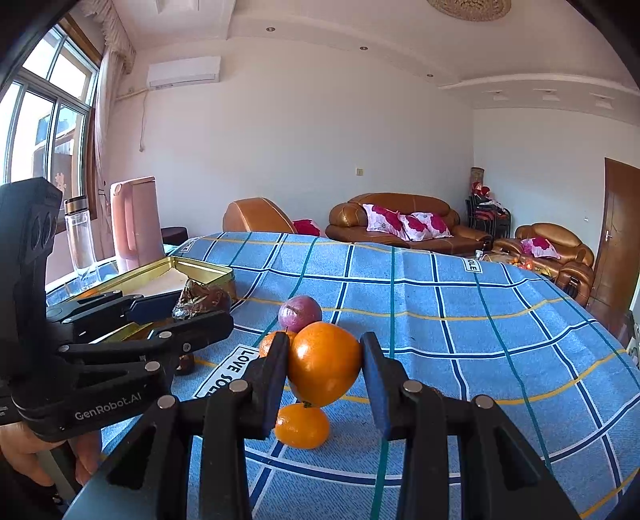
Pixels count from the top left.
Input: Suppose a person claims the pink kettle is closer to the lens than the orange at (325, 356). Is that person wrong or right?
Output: wrong
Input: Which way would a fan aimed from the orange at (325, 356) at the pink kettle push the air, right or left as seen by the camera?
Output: left
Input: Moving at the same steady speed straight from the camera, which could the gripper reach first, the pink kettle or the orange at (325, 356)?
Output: the orange
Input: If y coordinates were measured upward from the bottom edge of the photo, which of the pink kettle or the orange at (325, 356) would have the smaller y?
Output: the orange
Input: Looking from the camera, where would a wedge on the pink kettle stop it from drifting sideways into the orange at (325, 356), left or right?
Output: right
